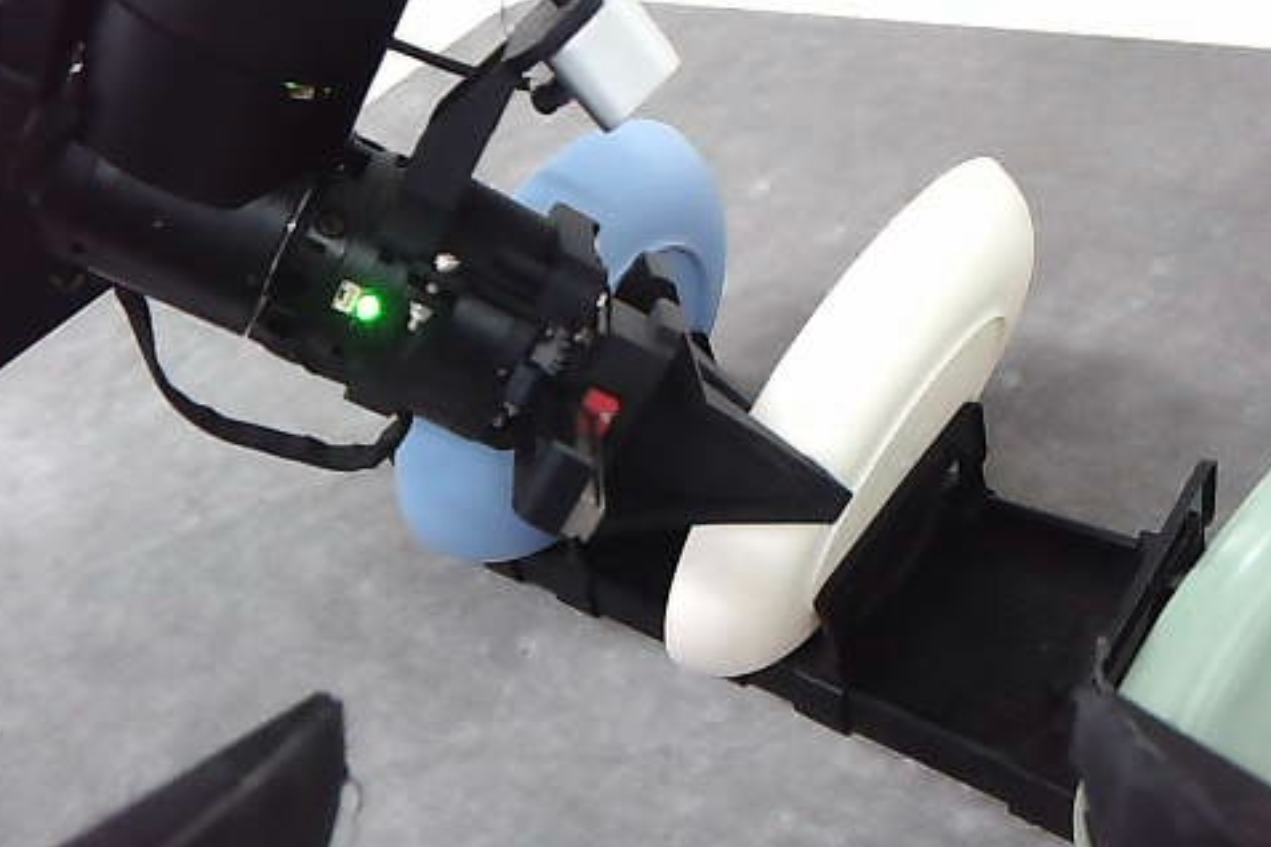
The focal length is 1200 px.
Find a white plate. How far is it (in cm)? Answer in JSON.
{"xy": [859, 419], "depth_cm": 33.6}
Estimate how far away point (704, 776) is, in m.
0.457
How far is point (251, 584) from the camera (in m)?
0.618
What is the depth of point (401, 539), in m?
0.609
